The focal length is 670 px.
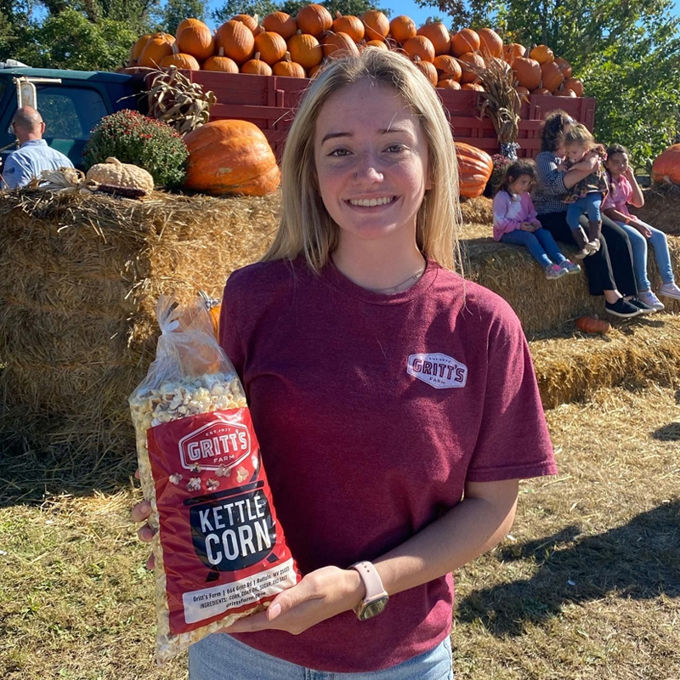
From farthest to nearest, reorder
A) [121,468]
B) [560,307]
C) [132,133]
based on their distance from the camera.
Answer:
[560,307]
[132,133]
[121,468]

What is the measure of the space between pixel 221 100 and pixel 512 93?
3849 mm

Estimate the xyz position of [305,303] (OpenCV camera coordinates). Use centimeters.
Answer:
(-7, -7, 127)

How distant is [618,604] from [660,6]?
53.9ft

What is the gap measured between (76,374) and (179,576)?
3.67 m

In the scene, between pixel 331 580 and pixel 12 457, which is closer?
pixel 331 580

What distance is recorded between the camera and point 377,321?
1245 mm

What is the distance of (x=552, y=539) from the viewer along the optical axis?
3.47m

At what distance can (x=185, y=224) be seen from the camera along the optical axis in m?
4.16

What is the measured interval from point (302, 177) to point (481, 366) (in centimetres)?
54

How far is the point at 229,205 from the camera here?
4598 millimetres

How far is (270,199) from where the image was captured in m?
5.34

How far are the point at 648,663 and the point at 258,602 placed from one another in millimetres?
2213

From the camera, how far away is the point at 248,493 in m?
1.04

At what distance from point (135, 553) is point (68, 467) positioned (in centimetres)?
117

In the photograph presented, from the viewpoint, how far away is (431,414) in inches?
47.4

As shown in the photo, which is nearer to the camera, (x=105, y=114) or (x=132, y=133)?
(x=132, y=133)

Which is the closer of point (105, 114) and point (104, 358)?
point (104, 358)

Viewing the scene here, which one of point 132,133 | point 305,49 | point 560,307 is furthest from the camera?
point 305,49

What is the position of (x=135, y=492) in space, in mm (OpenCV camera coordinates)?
(-1200, 896, 3922)

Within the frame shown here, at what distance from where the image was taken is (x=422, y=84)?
4.20 feet

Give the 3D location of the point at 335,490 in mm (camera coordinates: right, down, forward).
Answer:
(-8, 271, 1199)

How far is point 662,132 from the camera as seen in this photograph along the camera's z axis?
14289 millimetres
